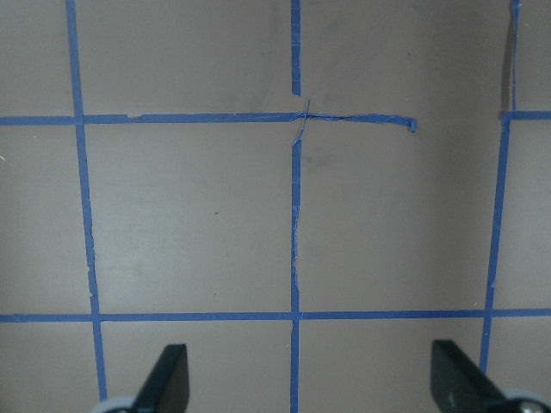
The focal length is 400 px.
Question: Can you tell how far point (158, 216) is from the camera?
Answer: I'd estimate 47.2 centimeters.

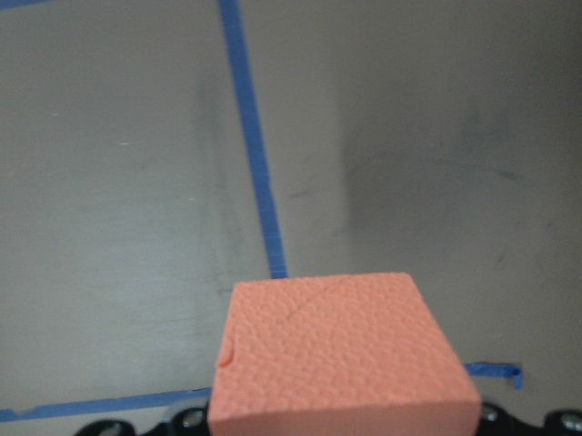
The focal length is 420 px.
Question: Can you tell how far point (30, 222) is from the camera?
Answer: I'd estimate 23.7 centimeters.

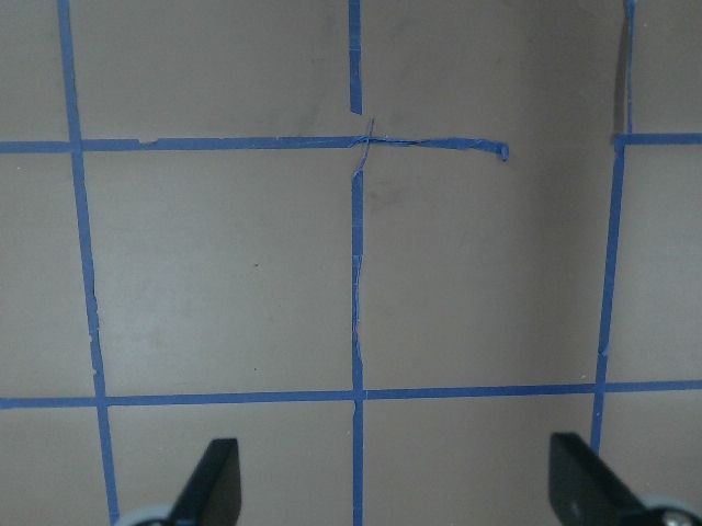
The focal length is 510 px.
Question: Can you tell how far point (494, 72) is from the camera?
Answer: I'd estimate 44.6 centimeters.

